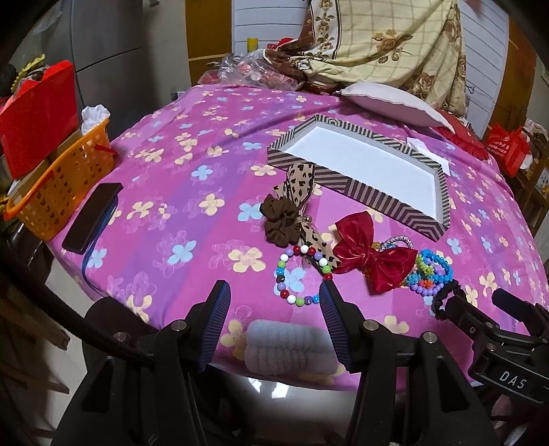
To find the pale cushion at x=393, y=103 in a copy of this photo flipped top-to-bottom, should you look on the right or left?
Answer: right
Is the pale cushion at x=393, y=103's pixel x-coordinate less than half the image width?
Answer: no
